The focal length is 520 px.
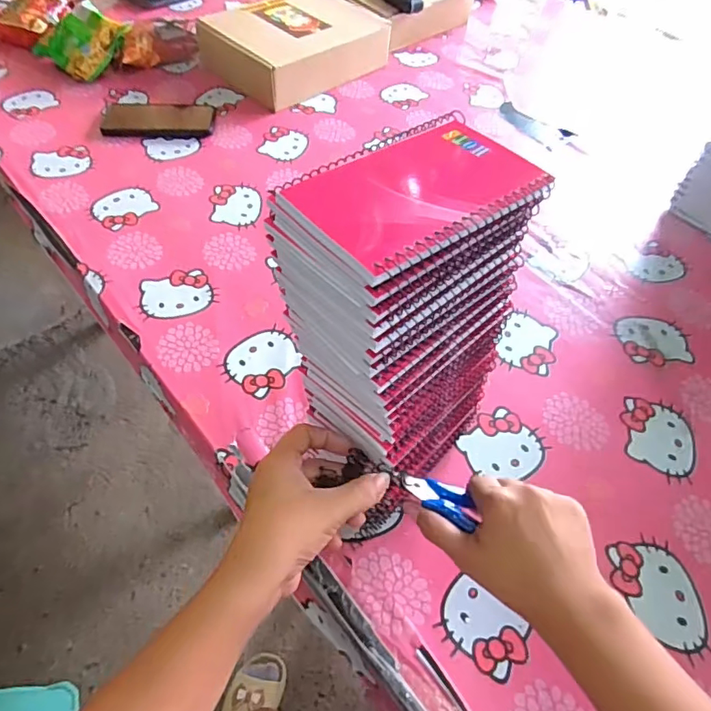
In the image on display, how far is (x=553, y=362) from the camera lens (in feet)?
1.892

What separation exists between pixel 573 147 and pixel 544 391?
507 millimetres

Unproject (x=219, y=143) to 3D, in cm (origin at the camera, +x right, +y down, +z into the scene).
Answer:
(-20.6, -32.3, 78.7)

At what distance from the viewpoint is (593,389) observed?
55.7cm

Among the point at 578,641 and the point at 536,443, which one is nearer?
the point at 578,641

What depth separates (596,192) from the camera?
0.800 m

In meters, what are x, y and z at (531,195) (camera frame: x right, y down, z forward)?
(0.095, -0.086, 0.278)

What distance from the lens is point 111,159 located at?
746mm

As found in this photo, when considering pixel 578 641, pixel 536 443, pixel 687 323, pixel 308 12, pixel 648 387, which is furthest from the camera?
pixel 308 12

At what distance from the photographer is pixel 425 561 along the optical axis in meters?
0.439

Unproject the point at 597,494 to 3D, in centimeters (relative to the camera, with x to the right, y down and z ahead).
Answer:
(22.7, 13.1, 48.5)

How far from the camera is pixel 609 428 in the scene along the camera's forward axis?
530 millimetres

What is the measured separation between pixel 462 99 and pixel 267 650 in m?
1.200

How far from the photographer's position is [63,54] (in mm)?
847

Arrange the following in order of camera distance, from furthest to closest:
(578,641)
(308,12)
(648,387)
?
(308,12)
(648,387)
(578,641)

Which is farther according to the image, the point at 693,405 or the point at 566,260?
the point at 566,260

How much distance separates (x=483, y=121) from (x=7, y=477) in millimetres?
1408

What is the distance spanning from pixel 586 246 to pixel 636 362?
0.641 feet

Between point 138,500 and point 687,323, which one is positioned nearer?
point 687,323

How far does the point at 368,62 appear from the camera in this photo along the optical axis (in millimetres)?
905

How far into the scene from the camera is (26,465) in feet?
4.494

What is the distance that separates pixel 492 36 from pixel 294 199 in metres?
1.056

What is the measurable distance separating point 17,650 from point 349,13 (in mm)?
1472
